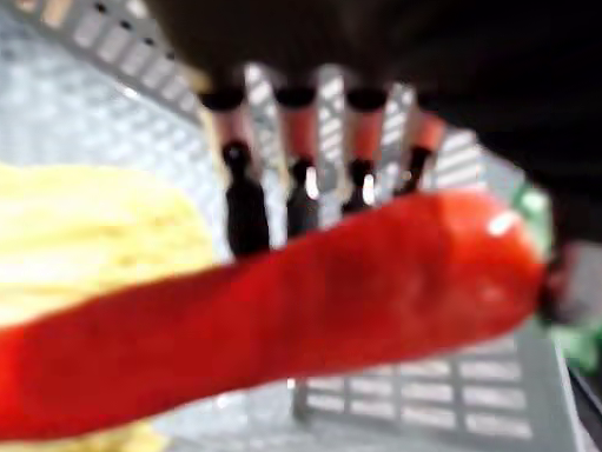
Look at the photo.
(1) Tell me the distance between the camera and the yellow vegetable at 65,238. In cm, please.
Solution: 21.9 cm
(2) what is distance of the carrot at 302,311 to the camera
In cm, please.
Solution: 9.5 cm
(3) does the surface at 260,344 sit closer to the lens than the surface at 311,17 does
Solution: no
(4) Give an estimate of the distance between the yellow vegetable at 65,238 and the carrot at 302,311. In cm, please.
Solution: 18.4 cm
(5) In this picture, how far from the camera is the surface at 408,205? In cm, please.
Solution: 9.4 cm
(6) Estimate the distance between the camera and the surface at 236,65. In cm, please.
Solution: 9.3 cm
(7) Along the viewing direction, how far away is the surface at 158,317? In cm, please.
Solution: 10.3 cm
(8) The surface at 387,308 is less than 5 cm from camera, true?
Solution: no
